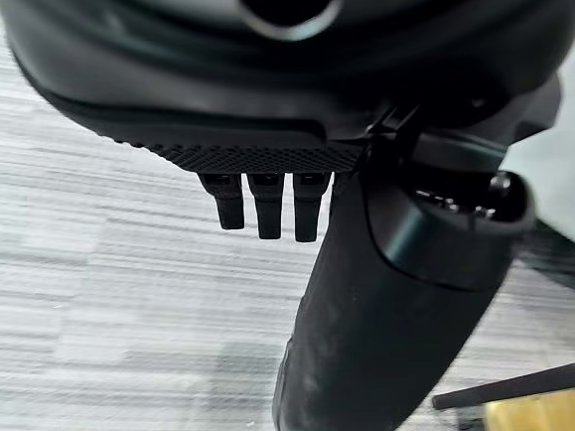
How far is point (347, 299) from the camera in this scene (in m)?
0.06

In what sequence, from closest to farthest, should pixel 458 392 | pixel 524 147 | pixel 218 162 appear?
pixel 218 162
pixel 458 392
pixel 524 147

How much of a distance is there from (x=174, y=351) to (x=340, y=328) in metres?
0.52

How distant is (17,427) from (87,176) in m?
0.45

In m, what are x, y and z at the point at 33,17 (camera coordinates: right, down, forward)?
(-0.037, -0.029, 0.046)

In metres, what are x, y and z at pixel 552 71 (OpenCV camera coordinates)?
(0.045, -0.024, 0.051)

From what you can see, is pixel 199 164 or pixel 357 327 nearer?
pixel 357 327

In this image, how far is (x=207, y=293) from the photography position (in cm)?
56.2

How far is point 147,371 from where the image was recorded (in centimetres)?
47.8

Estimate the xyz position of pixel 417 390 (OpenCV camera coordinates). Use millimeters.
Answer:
(29, 39, 65)

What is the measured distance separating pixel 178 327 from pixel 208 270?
11.4cm

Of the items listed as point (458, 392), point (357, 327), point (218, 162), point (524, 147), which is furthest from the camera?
point (524, 147)

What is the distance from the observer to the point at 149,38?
48 millimetres

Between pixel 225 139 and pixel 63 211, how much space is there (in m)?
0.69

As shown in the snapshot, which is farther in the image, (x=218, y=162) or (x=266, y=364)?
(x=266, y=364)

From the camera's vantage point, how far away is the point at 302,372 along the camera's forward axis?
7.3 cm

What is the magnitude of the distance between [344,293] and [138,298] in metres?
0.56

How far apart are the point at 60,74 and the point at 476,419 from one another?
2.325 feet

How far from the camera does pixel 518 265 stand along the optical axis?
2.384 feet

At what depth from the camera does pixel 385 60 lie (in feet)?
0.16

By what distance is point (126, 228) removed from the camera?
0.61 metres

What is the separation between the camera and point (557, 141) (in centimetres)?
52.4

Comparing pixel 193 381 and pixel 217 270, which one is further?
pixel 217 270
